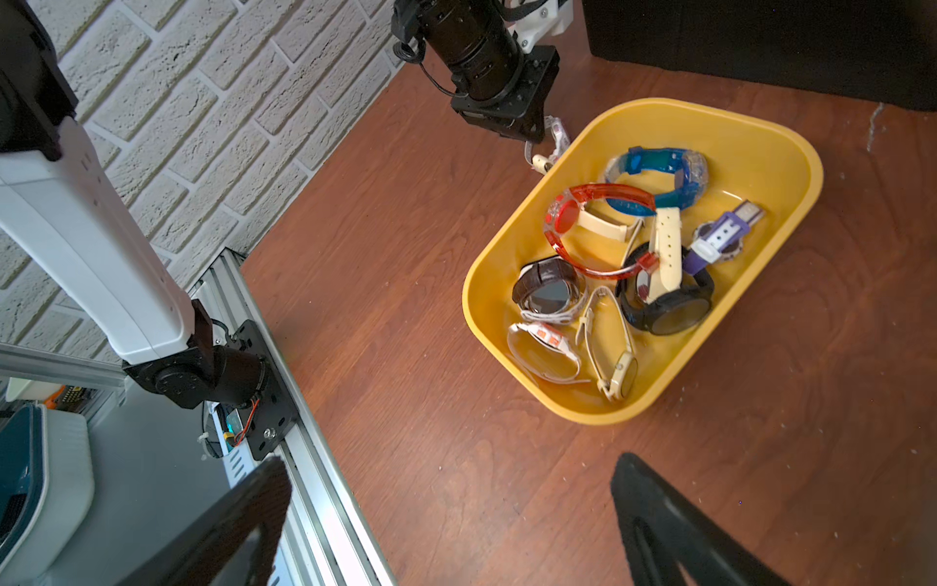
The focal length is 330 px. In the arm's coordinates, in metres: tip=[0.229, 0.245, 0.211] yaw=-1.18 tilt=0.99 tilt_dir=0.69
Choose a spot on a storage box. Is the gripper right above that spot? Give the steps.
Storage box: pixel (707, 114)
Spot straight below the gripper: (561, 471)
Gap right in the picture ≈ 0.149 m
Gap up in the picture ≈ 0.231 m
Picture right, in the arm's axes = (cos(yaw), sin(yaw)) = (cos(-1.18), sin(-1.18)) = (0.381, -0.925)
Picture up, in the arm's axes = (-sin(yaw), cos(yaw)) = (0.925, 0.381)
Move = gap right · picture right + gap up · picture up = 0.149 · (0.381, -0.925) + 0.231 · (0.925, 0.381) = (0.270, -0.050) m
Target = tip + move = (0.229, 0.245) + (0.270, -0.050) = (0.499, 0.195) m
Length of the move = √(0.270² + (-0.050)²) = 0.275 m
Lined up (within 0.02 m)? 0.275 ≥ 0.02, so no
